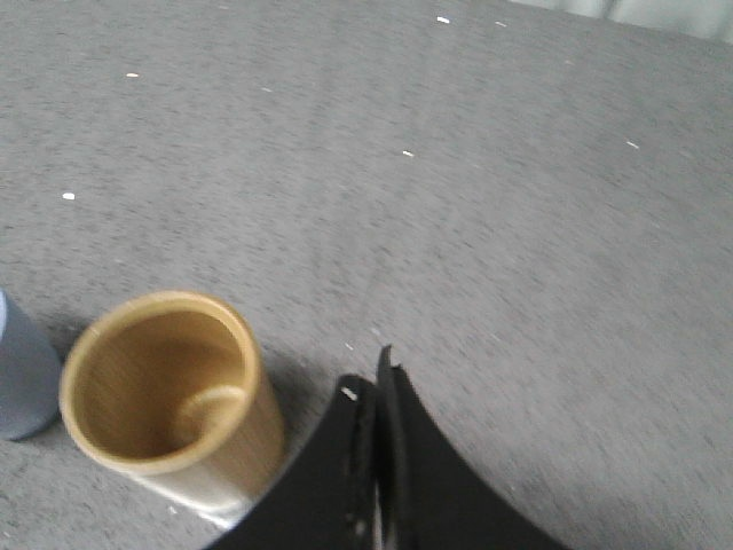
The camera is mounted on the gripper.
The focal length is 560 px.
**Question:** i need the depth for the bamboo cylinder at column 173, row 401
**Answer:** Maybe 33.0 centimeters.

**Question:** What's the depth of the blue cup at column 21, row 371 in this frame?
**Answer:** Maybe 31.0 centimeters.

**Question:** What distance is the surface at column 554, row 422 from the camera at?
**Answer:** Looks like 36.5 centimeters.

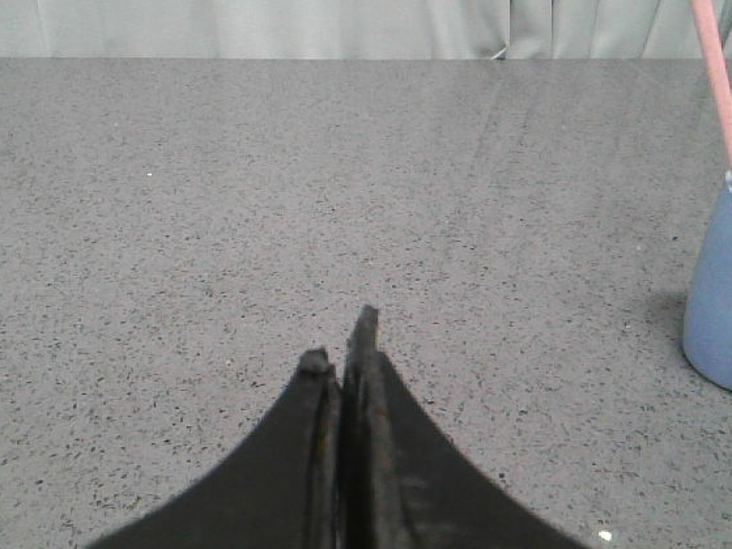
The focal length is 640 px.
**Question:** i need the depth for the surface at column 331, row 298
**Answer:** Maybe 39.2 centimeters.

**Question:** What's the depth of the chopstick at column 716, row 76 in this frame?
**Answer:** Maybe 27.9 centimeters.

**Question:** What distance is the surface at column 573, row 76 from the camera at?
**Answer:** Looks like 73.3 centimeters.

